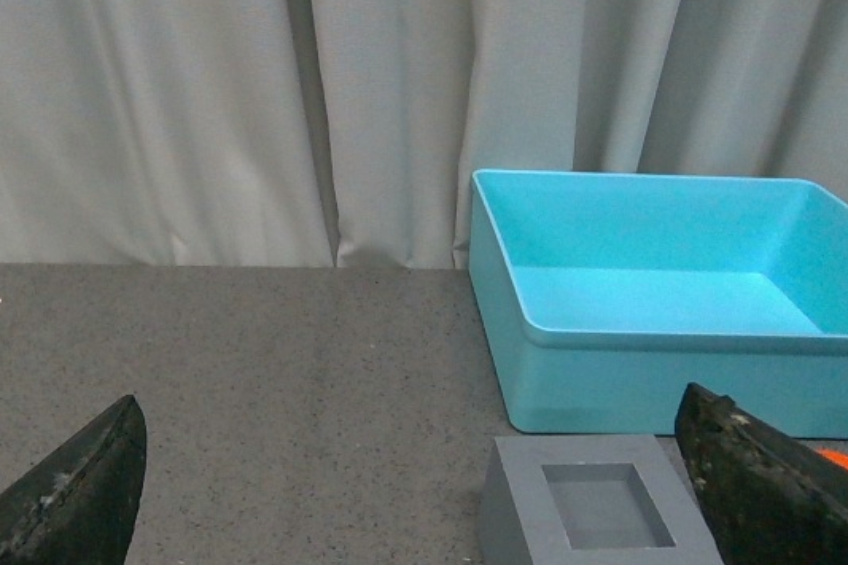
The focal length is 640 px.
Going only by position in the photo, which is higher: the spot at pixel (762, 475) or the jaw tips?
The jaw tips
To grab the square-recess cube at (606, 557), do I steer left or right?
Right
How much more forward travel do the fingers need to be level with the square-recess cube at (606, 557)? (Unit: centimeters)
10.8 cm
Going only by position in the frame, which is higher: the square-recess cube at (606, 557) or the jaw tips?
The jaw tips
